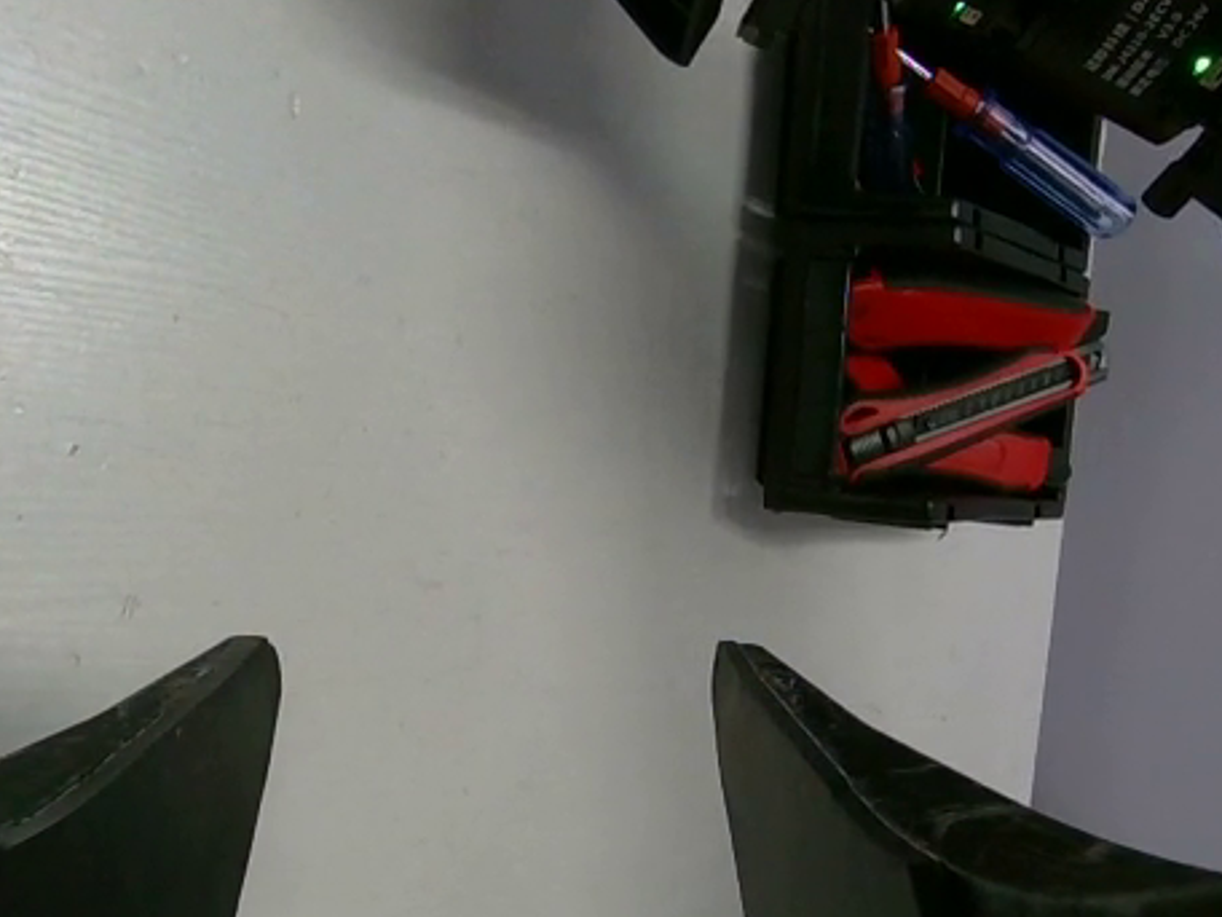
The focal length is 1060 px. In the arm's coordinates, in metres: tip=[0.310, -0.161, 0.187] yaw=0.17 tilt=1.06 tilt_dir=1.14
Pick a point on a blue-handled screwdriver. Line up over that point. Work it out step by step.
Blue-handled screwdriver: at (1027, 151)
Where the gripper would land: (44, 574)
Gap right in the image ≈ 0.406 m
Gap up in the image ≈ 0.171 m
Image right, in the arm's axes = (cos(yaw), sin(yaw)) = (cos(0.17), sin(0.17)) = (0.986, 0.169)
Image up, in the arm's axes = (-sin(yaw), cos(yaw)) = (-0.169, 0.986)
Move = gap right * image right + gap up * image up = 0.406 * (0.986, 0.169) + 0.171 * (-0.169, 0.986) = (0.371, 0.237) m
Target = tip + move = (0.310, -0.161) + (0.371, 0.237) = (0.681, 0.076) m
Distance to move = sqrt(0.371^2 + 0.237^2) = 0.440 m
Lined up before moving (within 0.02 m)? 0.440 >= 0.02, so no
